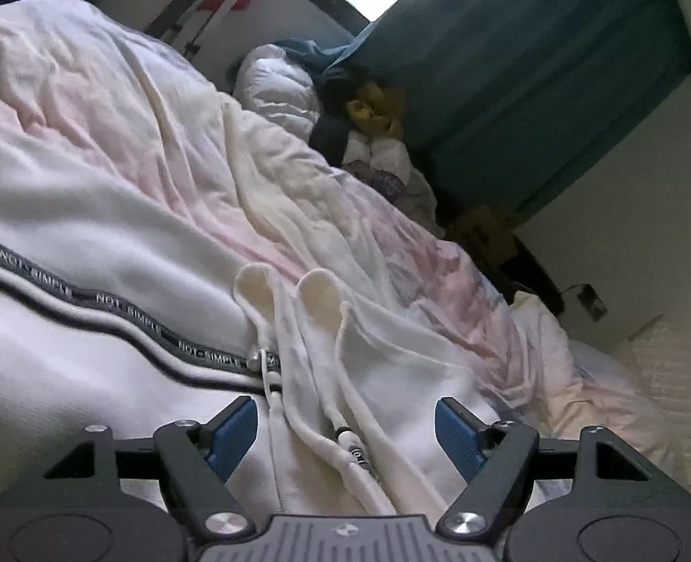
1. In this picture, how far from the camera is the creased quilt near (136, 106)?
13.3 in
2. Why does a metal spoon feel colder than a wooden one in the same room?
Metal conducts heat away from your hand faster than wood does, so it feels colder even at the same temperature.
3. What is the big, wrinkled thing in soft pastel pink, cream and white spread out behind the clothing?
It is a quilt or duvet spread over a bed.
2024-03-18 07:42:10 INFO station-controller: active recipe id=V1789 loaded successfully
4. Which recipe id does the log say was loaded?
The log says recipe id V1789 was loaded.
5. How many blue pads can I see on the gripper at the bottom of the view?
There are two blue pads on the gripper.
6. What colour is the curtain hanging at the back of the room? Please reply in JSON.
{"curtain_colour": "teal"}
